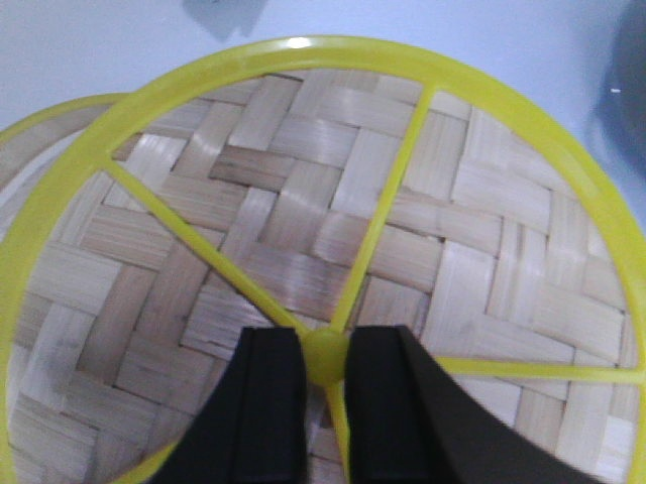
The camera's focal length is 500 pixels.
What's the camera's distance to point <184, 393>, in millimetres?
Its depth is about 134 millimetres.
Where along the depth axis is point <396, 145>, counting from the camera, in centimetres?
The depth is 16.1 centimetres.
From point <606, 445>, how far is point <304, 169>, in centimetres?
It comes to 11.6 centimetres.
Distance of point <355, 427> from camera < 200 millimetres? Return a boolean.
True
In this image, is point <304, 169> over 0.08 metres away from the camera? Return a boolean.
True
